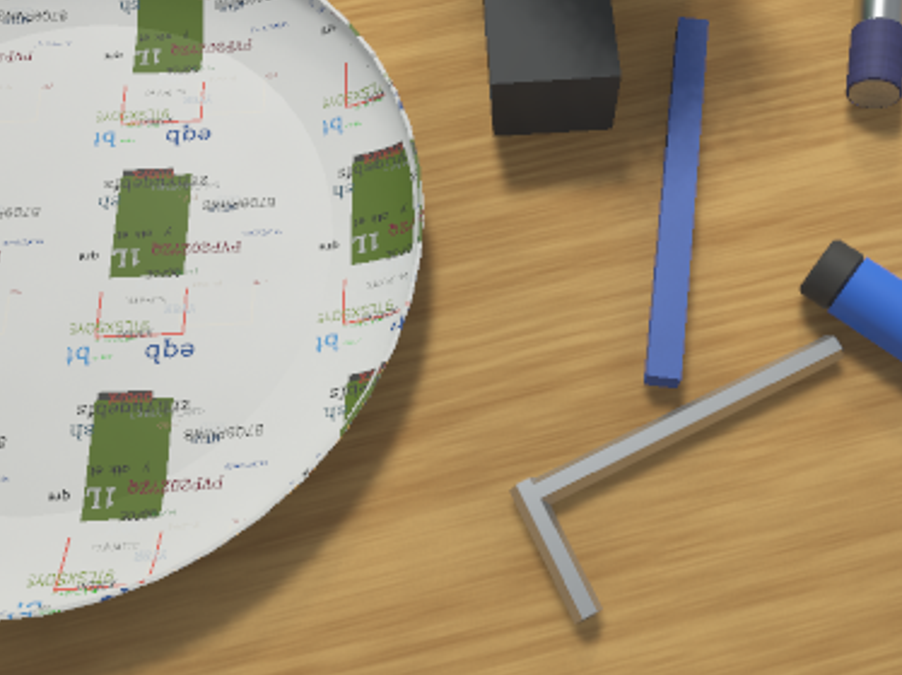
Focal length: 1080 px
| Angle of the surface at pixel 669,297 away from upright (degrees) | 89 |
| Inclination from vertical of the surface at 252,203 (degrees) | 90 |
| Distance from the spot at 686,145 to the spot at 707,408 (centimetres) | 7.0 |
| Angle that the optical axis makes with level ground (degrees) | 70 |
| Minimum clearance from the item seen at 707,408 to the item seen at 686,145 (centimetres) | 0.5 |
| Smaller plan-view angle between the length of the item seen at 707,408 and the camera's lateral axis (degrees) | 25 |
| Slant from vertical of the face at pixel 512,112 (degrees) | 0 |
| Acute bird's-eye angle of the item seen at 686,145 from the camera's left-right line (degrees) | 81 |
